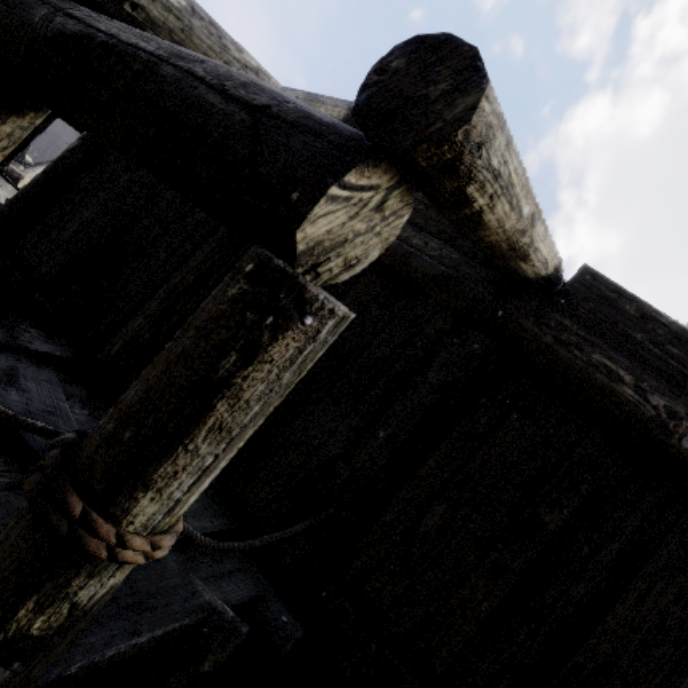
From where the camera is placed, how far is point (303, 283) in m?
1.67

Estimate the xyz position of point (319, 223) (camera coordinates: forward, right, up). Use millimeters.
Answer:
(1706, -70, 392)

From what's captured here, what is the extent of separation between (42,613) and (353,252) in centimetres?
157

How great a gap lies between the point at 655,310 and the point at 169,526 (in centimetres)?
322

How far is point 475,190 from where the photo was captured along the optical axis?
76.0 inches

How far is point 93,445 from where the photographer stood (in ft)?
5.60

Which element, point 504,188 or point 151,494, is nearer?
point 151,494

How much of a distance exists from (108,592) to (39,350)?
10.2 ft

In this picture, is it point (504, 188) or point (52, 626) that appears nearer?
point (52, 626)

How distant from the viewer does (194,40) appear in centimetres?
325

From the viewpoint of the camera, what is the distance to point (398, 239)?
4028mm

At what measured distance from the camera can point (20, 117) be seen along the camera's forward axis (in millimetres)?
2908

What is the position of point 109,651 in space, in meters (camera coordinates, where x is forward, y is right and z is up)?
(2.26, -0.99, -1.32)

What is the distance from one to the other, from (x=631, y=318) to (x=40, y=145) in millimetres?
43148

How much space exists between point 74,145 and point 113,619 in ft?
16.7

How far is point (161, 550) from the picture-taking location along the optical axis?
1800mm

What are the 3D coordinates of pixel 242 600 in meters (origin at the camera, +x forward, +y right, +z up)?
(3.15, -0.60, -1.57)

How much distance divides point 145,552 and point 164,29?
2855 mm

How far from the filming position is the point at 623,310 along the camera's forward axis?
3.37 m

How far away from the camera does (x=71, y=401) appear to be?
409 cm
